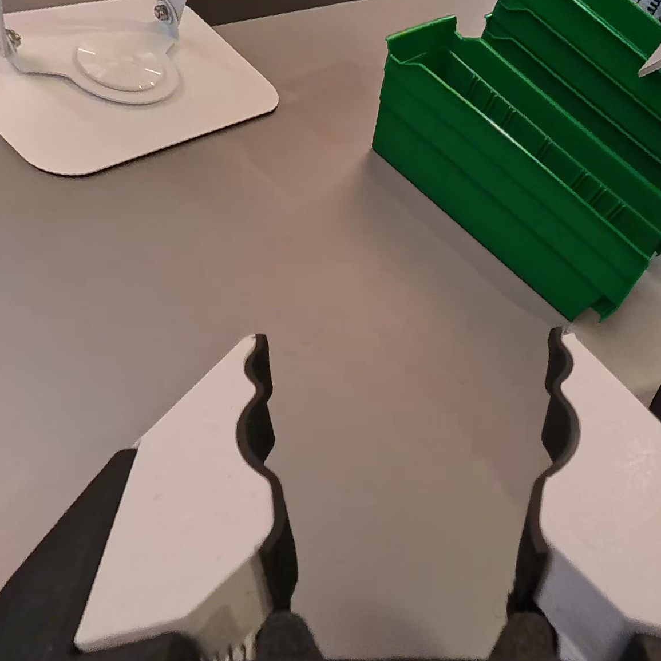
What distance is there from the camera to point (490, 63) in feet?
1.453

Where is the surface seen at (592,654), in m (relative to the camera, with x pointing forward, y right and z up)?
(0.055, 0.037, -0.046)

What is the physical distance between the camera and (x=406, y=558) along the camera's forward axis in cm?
28.1

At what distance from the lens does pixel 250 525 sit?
73mm

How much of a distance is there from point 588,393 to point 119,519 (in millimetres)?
93

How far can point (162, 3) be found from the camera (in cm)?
46.9

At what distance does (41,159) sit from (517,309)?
391 millimetres

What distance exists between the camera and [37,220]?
36.3cm

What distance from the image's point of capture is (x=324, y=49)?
1.820ft

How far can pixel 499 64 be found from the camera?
43.7cm

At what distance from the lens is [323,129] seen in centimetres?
48.5

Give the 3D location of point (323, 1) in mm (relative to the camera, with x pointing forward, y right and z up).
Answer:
(608, 2, 387)

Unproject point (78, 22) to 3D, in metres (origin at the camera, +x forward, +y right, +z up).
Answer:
(0.470, -0.205, 0.257)

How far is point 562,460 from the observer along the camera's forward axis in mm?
79
